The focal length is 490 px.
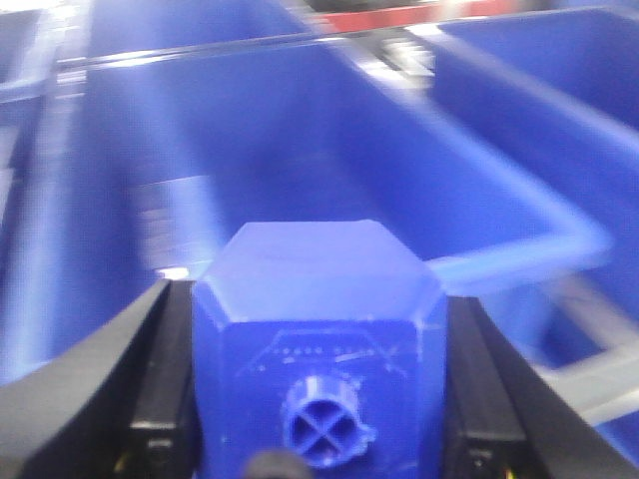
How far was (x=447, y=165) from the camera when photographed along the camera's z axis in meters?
0.456

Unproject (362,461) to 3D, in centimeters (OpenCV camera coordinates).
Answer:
(0.9, 3.9, 8.0)

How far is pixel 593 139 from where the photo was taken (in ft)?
1.506

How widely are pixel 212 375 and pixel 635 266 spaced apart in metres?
0.488

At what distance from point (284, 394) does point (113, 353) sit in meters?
0.029

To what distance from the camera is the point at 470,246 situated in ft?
1.473

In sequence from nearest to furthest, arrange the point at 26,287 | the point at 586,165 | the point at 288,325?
the point at 288,325
the point at 26,287
the point at 586,165

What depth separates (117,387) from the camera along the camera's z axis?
7.7 centimetres

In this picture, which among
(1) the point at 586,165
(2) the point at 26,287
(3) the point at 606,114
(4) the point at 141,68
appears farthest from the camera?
(3) the point at 606,114

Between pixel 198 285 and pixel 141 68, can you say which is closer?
pixel 198 285

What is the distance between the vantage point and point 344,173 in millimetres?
701

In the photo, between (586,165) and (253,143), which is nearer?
(586,165)

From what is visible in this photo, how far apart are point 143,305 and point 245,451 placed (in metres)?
0.036

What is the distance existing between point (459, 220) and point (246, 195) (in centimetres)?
30.5

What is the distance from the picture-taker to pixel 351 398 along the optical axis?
76mm

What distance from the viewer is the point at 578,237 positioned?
0.327 metres

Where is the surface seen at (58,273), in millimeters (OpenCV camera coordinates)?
(-172, 39, 341)

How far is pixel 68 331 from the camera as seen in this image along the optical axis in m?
0.330

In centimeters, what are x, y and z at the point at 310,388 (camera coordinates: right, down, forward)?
(0.0, 2.6, 7.5)

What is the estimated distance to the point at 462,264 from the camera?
0.303 m

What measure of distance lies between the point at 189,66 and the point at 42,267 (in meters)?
0.397

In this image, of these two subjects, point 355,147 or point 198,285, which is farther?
point 355,147

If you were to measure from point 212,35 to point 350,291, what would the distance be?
1074mm
